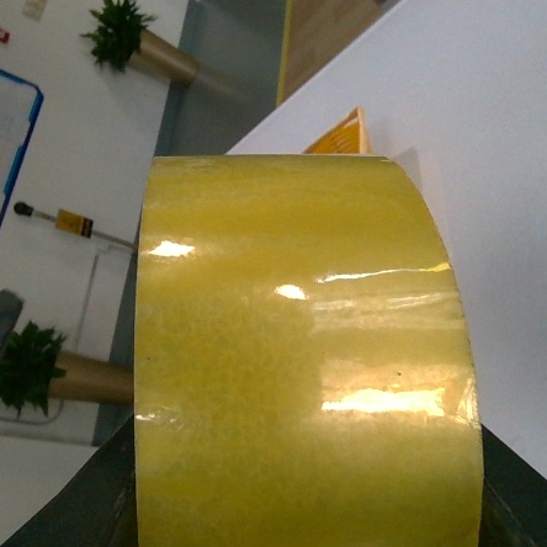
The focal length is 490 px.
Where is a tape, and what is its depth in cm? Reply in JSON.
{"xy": [306, 373], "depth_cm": 6.7}
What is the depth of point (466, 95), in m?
0.500
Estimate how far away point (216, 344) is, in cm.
6.8
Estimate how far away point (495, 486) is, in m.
0.068
